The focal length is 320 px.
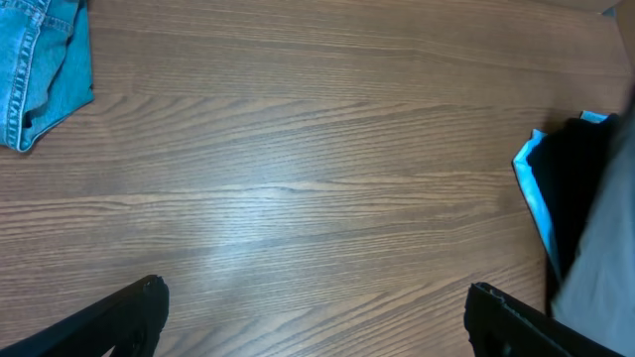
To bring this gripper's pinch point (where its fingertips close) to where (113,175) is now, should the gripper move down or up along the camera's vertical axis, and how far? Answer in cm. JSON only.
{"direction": "up", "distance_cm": 3.9}

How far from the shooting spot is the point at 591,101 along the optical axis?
0.707 m

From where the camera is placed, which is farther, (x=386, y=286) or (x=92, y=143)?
(x=386, y=286)

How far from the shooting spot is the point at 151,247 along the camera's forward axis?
14.31 inches

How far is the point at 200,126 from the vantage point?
41.1 cm

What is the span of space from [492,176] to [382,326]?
0.325 m

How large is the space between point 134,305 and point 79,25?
16.98 inches

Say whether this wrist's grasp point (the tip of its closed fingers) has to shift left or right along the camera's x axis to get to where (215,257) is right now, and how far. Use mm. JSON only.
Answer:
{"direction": "left", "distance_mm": 122}

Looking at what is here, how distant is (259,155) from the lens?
0.429 meters

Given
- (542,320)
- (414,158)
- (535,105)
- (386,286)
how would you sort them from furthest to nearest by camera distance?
(535,105) → (414,158) → (386,286) → (542,320)

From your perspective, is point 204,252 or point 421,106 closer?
point 204,252

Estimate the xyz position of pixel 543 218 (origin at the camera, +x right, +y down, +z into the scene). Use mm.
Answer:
(403, 71, 573)

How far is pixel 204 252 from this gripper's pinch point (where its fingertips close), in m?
0.320

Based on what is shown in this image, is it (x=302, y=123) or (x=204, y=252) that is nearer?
(x=204, y=252)

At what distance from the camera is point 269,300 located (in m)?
0.395

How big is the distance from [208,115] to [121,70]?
11.5cm

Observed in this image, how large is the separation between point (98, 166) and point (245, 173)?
0.541 ft

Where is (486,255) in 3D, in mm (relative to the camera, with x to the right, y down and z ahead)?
(273, 123, 520)

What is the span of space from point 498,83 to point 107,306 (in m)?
0.705

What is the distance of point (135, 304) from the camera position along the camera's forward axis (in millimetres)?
79

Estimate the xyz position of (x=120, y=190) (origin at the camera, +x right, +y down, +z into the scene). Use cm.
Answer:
(-22.6, 1.3, 36.5)

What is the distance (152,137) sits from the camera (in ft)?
1.275

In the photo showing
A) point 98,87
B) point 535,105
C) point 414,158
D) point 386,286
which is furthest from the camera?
point 535,105

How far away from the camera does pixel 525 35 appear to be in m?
0.676

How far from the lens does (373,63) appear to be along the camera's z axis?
0.525m

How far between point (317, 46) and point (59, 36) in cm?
32.0

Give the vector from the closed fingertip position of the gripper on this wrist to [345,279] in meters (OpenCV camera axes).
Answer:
(0.037, 0.101, 0.338)
